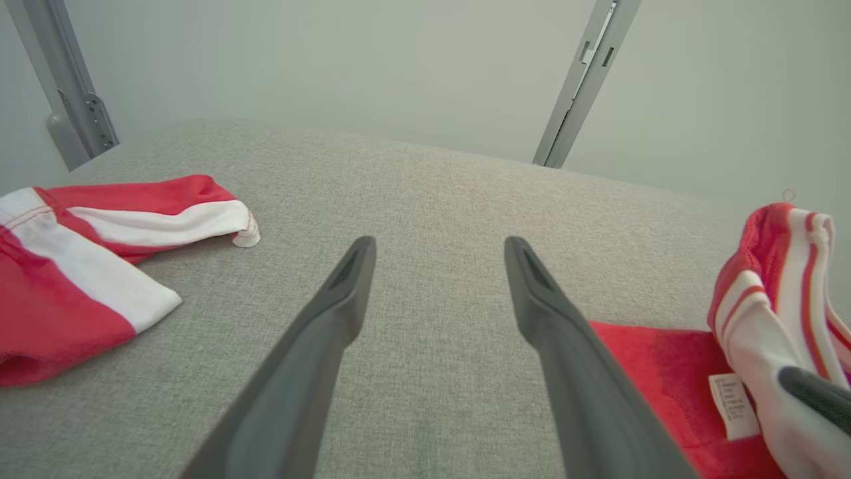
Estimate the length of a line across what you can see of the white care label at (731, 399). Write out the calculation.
Actual span ~ 3.2 cm
Endpoints: (722, 374), (745, 437)
Span in pixels = sqrt((745 - 722)**2 + (437 - 374)**2) = 67 px
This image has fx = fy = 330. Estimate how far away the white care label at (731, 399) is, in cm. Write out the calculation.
Distance from the camera = focal length * actual span / span in pixels = 330 * 3.2 / 67 = 15.8 cm
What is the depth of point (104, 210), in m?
0.191
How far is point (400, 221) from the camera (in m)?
0.272
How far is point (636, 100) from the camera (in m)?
0.653
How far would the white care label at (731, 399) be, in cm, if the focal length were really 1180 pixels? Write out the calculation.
Distance from the camera = focal length * actual span / span in pixels = 1180 * 3.2 / 67 = 56.4 cm
